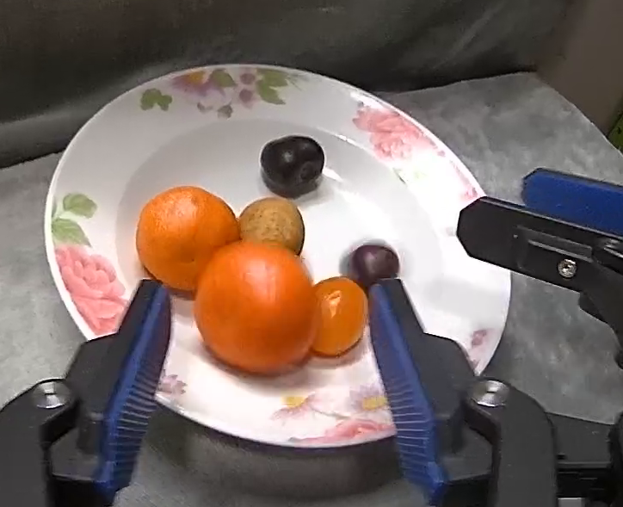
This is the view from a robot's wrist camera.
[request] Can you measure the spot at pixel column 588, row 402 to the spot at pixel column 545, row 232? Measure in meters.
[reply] approx. 0.114 metres
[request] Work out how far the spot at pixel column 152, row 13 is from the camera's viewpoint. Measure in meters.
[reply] approx. 0.199 metres
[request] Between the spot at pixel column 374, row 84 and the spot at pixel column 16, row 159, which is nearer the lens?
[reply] the spot at pixel column 16, row 159
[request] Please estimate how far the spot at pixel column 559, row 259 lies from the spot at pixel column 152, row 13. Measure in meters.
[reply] approx. 0.182 metres
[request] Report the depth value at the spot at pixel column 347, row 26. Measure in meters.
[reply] approx. 0.261 metres
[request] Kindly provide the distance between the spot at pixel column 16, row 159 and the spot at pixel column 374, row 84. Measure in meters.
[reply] approx. 0.209 metres
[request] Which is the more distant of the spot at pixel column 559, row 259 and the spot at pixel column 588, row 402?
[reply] the spot at pixel column 588, row 402
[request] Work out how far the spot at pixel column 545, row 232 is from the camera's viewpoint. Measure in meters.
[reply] approx. 0.141 metres
